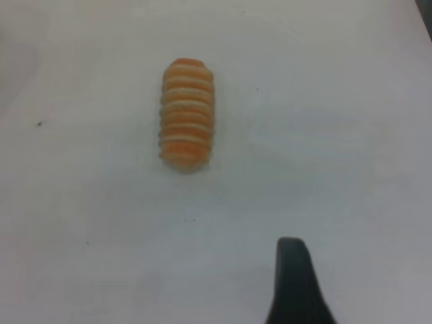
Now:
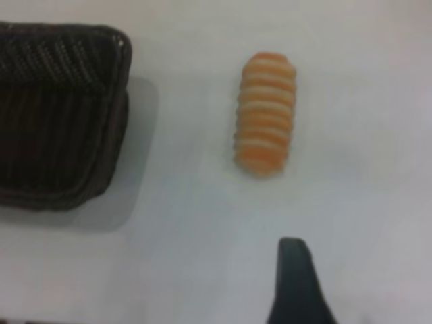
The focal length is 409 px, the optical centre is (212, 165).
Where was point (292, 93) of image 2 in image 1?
[211, 93]
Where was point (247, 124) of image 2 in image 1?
[171, 122]
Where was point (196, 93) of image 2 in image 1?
[122, 101]
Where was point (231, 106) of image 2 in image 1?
[156, 110]
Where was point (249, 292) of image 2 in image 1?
[184, 280]
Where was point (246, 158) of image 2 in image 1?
[172, 153]
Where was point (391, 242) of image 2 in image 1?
[309, 219]
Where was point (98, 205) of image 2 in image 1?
[26, 214]
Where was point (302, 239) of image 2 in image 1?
[230, 225]
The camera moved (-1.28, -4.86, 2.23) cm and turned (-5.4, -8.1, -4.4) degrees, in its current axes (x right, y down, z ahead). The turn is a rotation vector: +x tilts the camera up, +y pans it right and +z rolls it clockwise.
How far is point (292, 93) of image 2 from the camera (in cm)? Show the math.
Same point in image 1: (211, 93)
Lens distortion: small
Corrected for the turn = (211, 93) rotated by (5.4, 8.1, 4.4) degrees = (277, 54)
Shift in y = 54 − 93 = -39 px
Pixels from centre = 54 − 165 = -111 px
Depth = (focal length × move down − pixels from centre × move ahead) / shift = (409 × (-4.86) − (-111) × 2.23) / (-39) = (-1987.74 − (-247.53)) / (-39) = -1740.21 / (-39) = 44.6 cm
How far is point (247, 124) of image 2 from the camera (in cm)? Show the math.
Same point in image 1: (171, 122)
Lens distortion: small
Corrected for the turn = (171, 122) rotated by (5.4, 8.1, 4.4) degrees = (234, 82)
Shift in y = 82 − 124 = -42 px
Pixels from centre = 82 − 165 = -83 px
Depth = (focal length × move down − pixels from centre × move ahead) / shift = (409 × (-4.86) − (-83) × 2.23) / (-42) = (-1987.74 − (-185.09)) / (-42) = -1802.65 / (-42) = 42.9 cm
